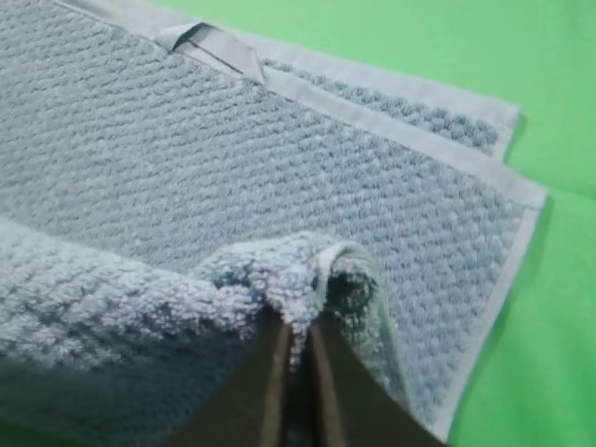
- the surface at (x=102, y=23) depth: 11.4 inches
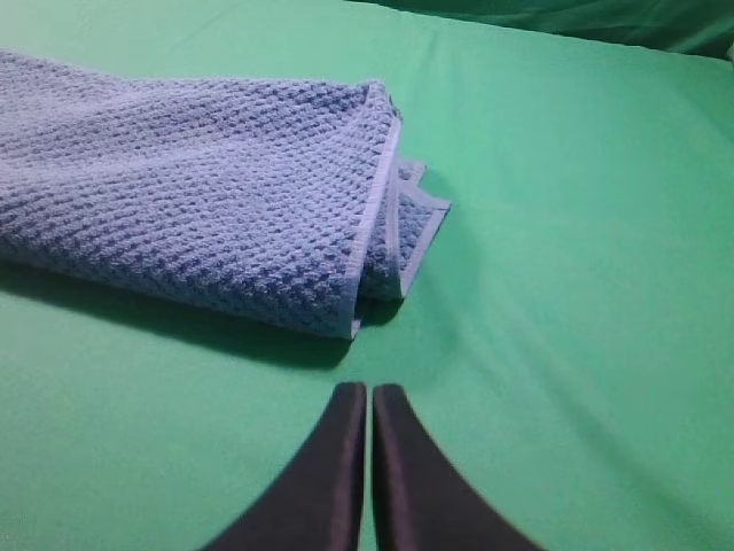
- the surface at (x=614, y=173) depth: 16.3 inches
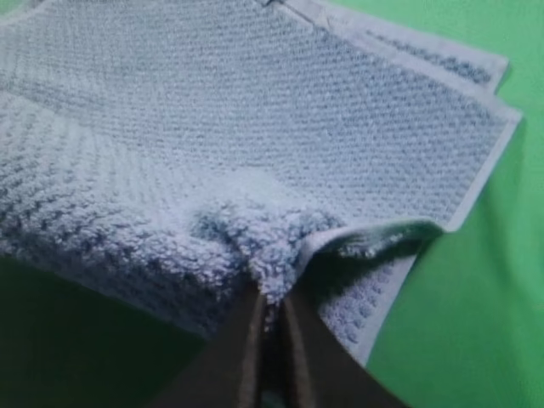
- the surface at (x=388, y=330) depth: 11.4 inches
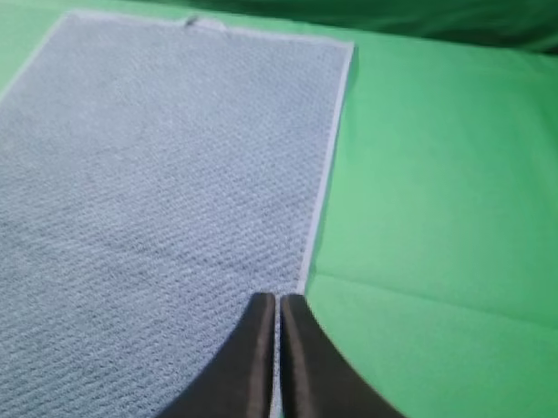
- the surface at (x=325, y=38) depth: 22.9 inches
